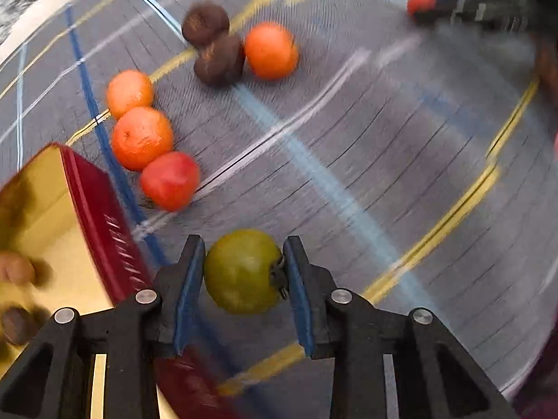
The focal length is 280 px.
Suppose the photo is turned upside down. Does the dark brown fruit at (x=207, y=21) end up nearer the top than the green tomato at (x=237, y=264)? No.
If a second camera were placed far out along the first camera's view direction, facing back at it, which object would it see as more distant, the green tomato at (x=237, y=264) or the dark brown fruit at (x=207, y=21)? The green tomato.
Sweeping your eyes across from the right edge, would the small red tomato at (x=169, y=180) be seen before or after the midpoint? After.
